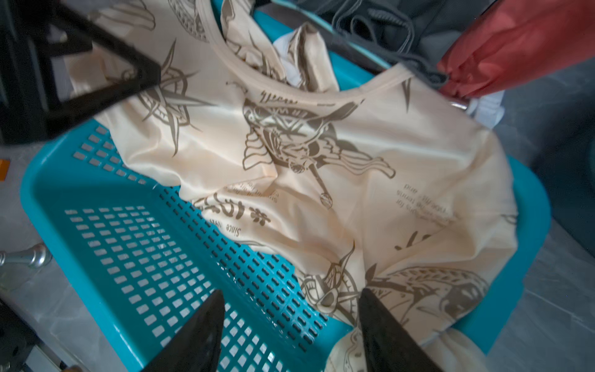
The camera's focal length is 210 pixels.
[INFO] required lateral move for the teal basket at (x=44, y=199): Left.
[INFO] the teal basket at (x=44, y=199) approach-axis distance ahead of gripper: 0.10 m.
